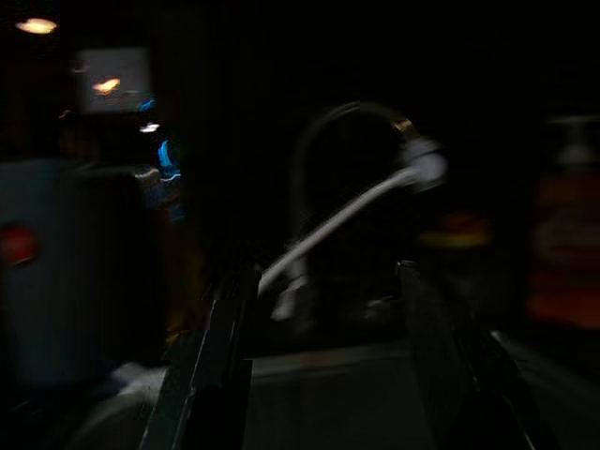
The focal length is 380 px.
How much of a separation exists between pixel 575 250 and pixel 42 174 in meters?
0.622

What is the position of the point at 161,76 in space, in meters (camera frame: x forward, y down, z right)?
(0.524, -0.191, -0.194)

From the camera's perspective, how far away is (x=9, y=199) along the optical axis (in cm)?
37.9

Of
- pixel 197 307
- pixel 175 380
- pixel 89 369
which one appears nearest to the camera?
pixel 175 380

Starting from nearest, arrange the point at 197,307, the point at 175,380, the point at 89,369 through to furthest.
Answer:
the point at 175,380
the point at 89,369
the point at 197,307

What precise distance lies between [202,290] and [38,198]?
0.214m

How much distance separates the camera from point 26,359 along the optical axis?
402mm

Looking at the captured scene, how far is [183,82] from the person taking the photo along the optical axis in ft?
1.738

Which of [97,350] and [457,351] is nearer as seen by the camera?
[457,351]

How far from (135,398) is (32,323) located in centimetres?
13.7

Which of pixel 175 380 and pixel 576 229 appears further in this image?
pixel 576 229

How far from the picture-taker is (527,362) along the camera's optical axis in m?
0.461

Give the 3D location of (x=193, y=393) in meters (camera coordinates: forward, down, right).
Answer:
(0.063, 0.030, -0.018)

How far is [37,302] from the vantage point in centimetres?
39.1

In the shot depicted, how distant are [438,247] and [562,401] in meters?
0.229

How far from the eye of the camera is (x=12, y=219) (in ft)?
1.246

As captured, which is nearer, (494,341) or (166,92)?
(494,341)

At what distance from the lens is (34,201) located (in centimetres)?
38.0

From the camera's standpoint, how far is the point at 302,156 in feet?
1.665

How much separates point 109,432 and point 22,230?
0.745 ft

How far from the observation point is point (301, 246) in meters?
0.415

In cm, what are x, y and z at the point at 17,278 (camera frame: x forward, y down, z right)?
(38.7, 6.5, -29.2)

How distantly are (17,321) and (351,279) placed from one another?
1.396 feet
